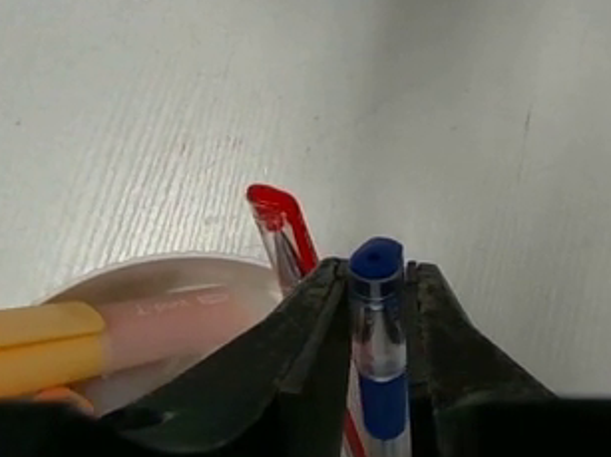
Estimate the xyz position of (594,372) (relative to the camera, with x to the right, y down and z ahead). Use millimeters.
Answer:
(122, 61, 320)

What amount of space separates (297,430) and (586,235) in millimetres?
273

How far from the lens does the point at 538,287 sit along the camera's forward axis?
326 mm

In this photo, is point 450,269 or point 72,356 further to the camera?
point 450,269

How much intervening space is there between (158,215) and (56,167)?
1.82 inches

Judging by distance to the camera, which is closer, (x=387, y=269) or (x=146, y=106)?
(x=387, y=269)

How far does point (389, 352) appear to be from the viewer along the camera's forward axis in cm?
15.1

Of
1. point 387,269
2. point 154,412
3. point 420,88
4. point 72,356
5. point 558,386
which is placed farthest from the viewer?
point 420,88

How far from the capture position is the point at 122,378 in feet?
0.767

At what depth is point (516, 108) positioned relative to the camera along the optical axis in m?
0.339

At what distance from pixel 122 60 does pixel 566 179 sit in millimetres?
199

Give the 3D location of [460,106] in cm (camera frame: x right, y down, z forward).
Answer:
(6.9, -5.4, 33.9)

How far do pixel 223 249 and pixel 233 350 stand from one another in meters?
0.230

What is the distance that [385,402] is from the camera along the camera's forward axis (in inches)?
6.47

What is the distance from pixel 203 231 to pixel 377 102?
92mm

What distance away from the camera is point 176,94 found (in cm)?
34.0

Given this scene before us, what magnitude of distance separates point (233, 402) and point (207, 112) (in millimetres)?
266

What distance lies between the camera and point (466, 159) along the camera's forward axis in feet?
1.099

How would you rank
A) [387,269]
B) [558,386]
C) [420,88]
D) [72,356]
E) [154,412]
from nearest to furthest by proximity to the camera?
[154,412] → [387,269] → [72,356] → [558,386] → [420,88]

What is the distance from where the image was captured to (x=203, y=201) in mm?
333

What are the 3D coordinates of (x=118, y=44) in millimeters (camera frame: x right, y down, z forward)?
(-79, -79, 344)

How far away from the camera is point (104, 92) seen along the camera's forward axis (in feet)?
1.117

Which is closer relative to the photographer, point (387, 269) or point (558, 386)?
point (387, 269)
